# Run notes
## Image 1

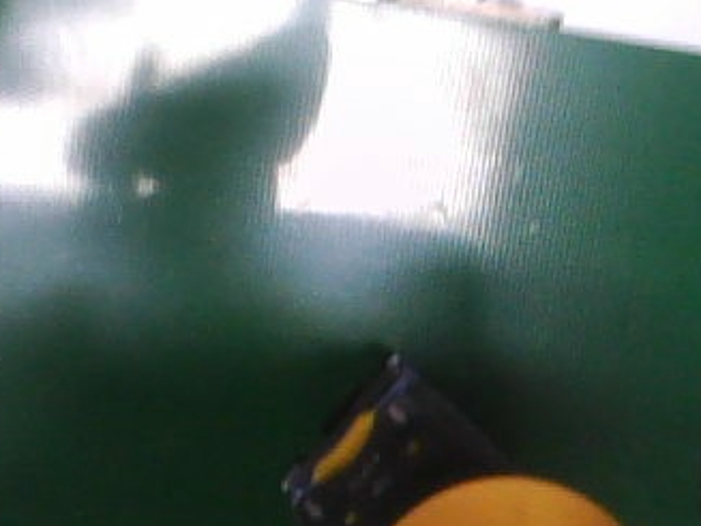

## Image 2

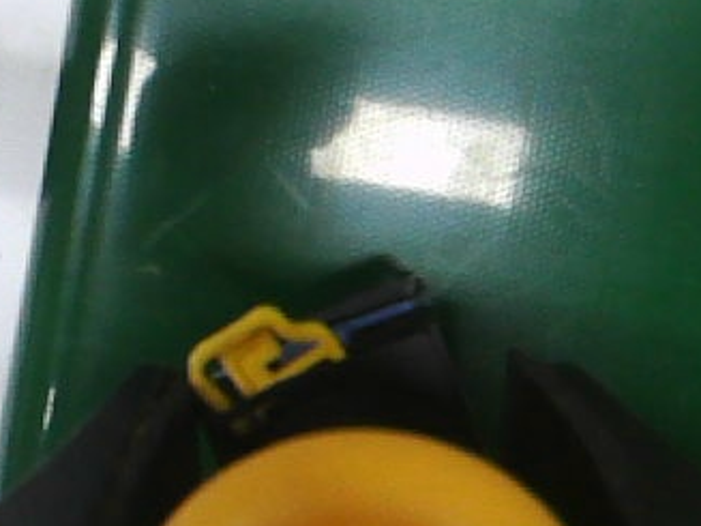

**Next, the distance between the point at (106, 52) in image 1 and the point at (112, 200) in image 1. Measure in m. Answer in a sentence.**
I get 0.026 m.

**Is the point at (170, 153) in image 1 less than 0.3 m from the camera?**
yes

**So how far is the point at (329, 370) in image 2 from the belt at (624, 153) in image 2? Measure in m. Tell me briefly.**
0.060 m or so.

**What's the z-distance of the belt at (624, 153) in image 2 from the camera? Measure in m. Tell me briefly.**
Looks like 0.154 m.

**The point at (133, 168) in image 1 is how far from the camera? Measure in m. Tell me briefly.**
0.187 m, roughly.

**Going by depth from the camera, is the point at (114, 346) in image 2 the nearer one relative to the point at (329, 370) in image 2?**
no

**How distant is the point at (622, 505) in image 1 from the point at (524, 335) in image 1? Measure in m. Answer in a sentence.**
I get 0.038 m.

